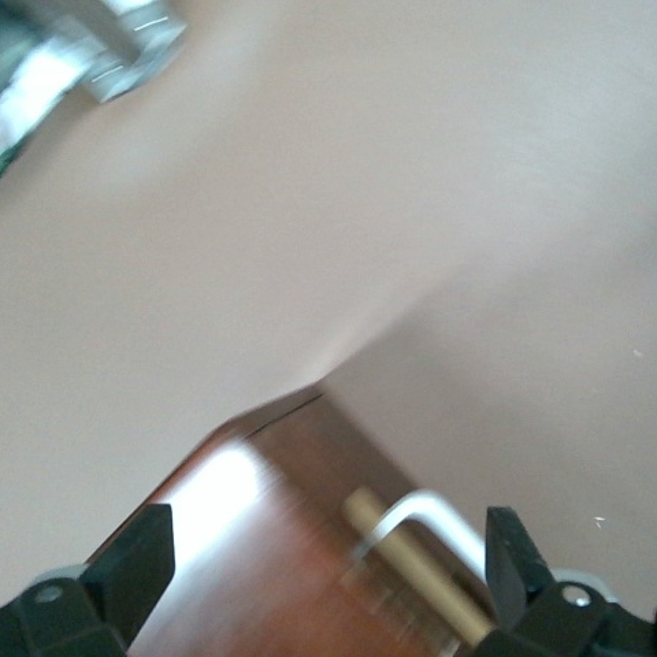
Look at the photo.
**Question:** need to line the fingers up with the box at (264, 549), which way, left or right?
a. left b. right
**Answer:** a. left

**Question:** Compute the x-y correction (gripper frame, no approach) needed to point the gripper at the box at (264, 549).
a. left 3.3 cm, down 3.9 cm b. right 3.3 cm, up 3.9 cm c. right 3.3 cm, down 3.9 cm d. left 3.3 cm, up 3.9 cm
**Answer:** a. left 3.3 cm, down 3.9 cm

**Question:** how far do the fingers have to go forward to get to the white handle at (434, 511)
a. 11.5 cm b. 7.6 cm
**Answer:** a. 11.5 cm

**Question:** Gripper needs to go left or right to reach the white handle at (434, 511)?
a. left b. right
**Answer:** b. right

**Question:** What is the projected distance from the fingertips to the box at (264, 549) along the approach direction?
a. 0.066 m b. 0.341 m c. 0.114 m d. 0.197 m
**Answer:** a. 0.066 m

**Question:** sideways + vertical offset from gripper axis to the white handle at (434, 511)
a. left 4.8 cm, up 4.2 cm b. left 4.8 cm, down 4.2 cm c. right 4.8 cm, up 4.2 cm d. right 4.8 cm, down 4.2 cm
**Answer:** d. right 4.8 cm, down 4.2 cm

